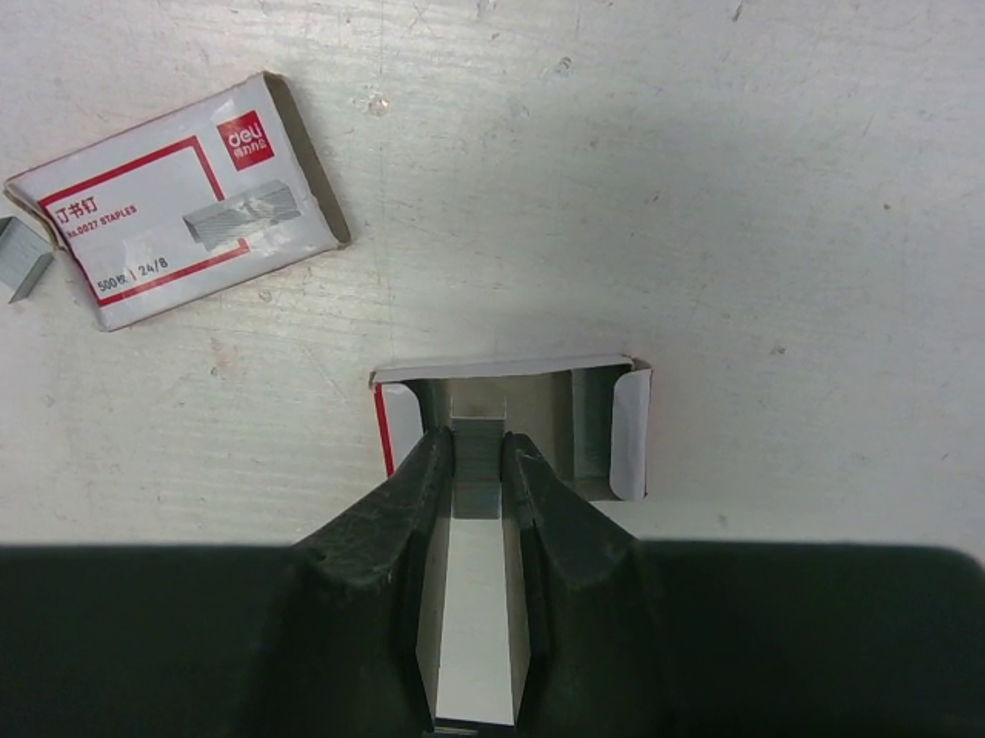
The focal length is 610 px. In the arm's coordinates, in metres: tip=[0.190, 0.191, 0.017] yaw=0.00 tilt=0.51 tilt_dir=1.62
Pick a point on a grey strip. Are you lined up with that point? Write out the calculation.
Grey strip: at (476, 475)
Going straight down, the gripper lands at: (477, 438)
Offset right in the picture ~ 0.000 m
Offset up in the picture ~ -0.009 m
Picture right, in the arm's axes = (cos(yaw), sin(yaw)) = (cos(0.00), sin(0.00)) = (1.000, 0.000)
Picture up, in the arm's axes = (-sin(yaw), cos(yaw)) = (0.000, 1.000)
Move = offset right * picture right + offset up * picture up = 0.000 * (1.000, 0.000) + (-0.009) * (0.000, 1.000) = (0.000, -0.009) m
New position = tip + move = (0.190, 0.191) + (0.000, -0.009) = (0.190, 0.182) m
Distance to move = sqrt(0.000**2 + (-0.009)**2) = 0.009 m
Lined up (within 0.02 m)? 0.009 < 0.02, so yes
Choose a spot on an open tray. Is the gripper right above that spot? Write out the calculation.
Open tray: at (628, 440)
Going straight down, the gripper lands at: (477, 438)
Offset right in the picture ~ 0.039 m
Offset up in the picture ~ -0.003 m
Picture right, in the arm's axes = (cos(yaw), sin(yaw)) = (cos(0.00), sin(0.00)) = (1.000, 0.000)
Picture up, in the arm's axes = (-sin(yaw), cos(yaw)) = (0.000, 1.000)
Move = offset right * picture right + offset up * picture up = 0.039 * (1.000, 0.000) + (-0.003) * (0.000, 1.000) = (0.039, -0.003) m
New position = tip + move = (0.190, 0.191) + (0.039, -0.003) = (0.229, 0.188) m
Distance to move = sqrt(0.039**2 + (-0.003)**2) = 0.039 m
Lined up (within 0.02 m)? 0.039 >= 0.02, so no
